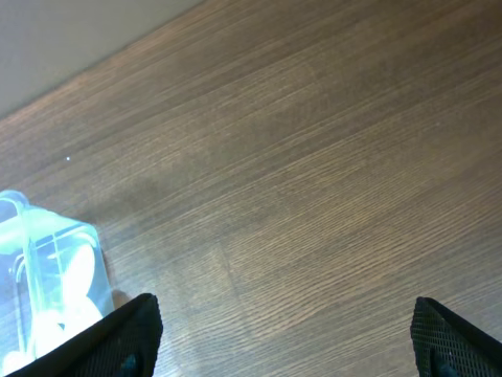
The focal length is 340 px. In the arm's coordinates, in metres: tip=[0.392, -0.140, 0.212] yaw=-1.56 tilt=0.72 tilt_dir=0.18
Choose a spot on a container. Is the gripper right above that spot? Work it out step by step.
Container: at (31, 286)
Where the gripper would land: (324, 294)
Offset right in the picture ≈ -0.215 m
Offset up in the picture ≈ 0.005 m
Picture right, in the arm's axes = (cos(yaw), sin(yaw)) = (cos(-1.56), sin(-1.56)) = (0.011, -1.000)
Picture up, in the arm's axes = (-sin(yaw), cos(yaw)) = (1.000, 0.011)
Move = offset right × picture right + offset up × picture up = -0.215 × (0.011, -1.000) + 0.005 × (1.000, 0.011) = (0.003, 0.215) m
Goal = tip + move = (0.392, -0.140) + (0.003, 0.215) = (0.395, 0.075) m
Length of the move = √(0.003² + 0.215²) = 0.215 m
Lined up (within 0.02 m)? 0.215 ≥ 0.02, so no
